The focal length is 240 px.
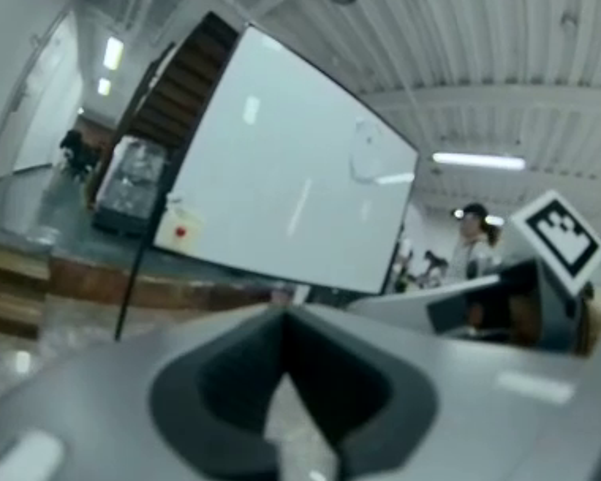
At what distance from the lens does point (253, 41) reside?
2.259ft

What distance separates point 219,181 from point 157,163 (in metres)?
2.20

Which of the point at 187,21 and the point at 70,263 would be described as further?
the point at 187,21

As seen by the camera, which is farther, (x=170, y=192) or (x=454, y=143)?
(x=454, y=143)

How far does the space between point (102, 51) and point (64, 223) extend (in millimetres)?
3183

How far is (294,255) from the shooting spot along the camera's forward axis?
1.01 m

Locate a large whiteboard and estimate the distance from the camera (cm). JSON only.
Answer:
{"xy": [280, 181], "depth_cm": 89.5}

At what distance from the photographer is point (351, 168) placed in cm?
107.9

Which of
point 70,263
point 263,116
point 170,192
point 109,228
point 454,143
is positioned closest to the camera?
point 170,192

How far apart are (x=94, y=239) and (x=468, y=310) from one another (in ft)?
8.58

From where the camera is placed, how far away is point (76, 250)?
1.43 m

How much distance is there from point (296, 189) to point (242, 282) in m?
1.74

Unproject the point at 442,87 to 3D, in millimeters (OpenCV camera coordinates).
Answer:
(1575, -1559, 2020)

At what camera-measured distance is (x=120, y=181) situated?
2184mm

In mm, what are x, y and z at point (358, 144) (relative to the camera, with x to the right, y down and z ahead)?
(287, -454, 1069)

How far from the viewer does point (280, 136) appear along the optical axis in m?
0.85

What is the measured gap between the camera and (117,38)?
6.321 ft

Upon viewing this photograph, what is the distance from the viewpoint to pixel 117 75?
3038 millimetres
